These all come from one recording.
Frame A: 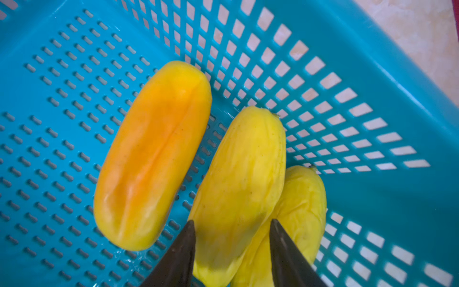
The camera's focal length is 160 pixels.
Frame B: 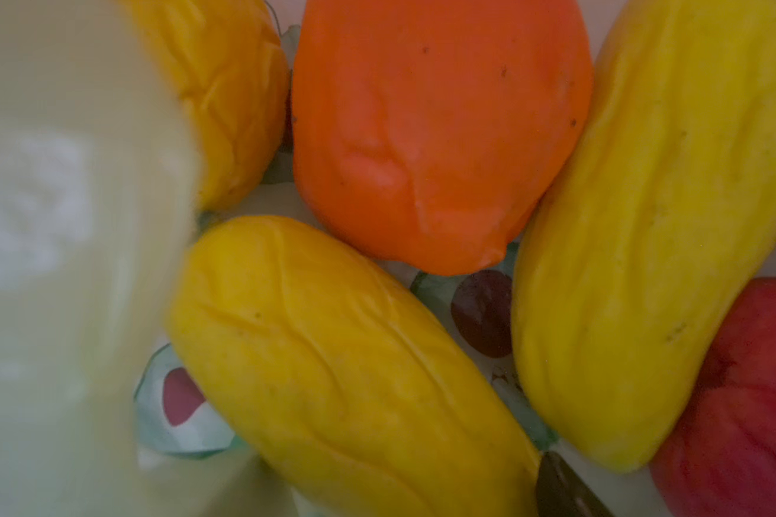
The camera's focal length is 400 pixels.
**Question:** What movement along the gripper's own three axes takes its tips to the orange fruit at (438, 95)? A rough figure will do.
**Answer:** Roughly 1 cm to the right, 8 cm up and 2 cm forward.

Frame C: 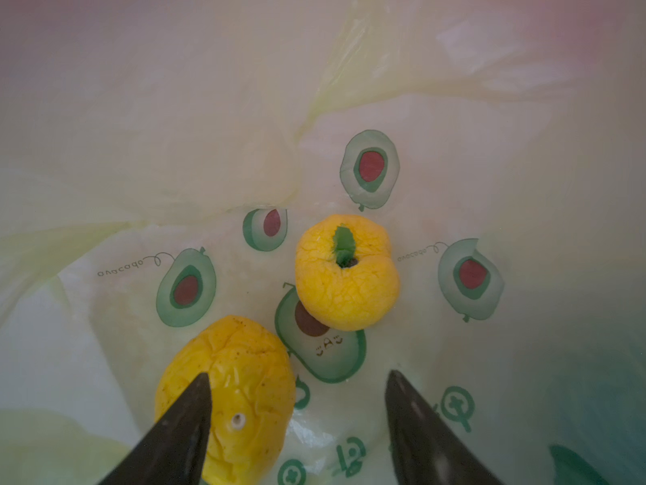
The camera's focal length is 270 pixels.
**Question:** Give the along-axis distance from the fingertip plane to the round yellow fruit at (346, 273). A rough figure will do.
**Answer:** About 6 cm along the axis.

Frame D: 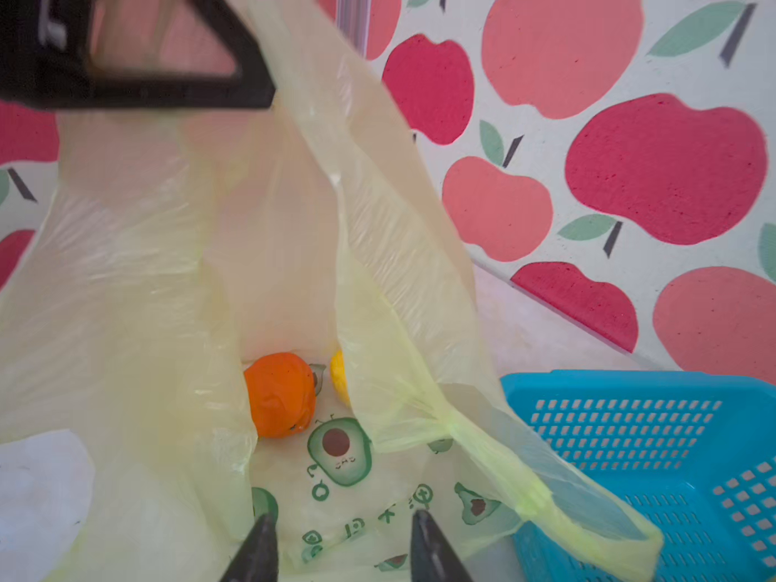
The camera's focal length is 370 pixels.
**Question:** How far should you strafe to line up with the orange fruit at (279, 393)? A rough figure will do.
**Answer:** Maybe 5 cm to the left.

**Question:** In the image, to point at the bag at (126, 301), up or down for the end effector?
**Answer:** Needs to go up.

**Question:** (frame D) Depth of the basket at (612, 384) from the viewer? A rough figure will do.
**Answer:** Maybe 31 cm.

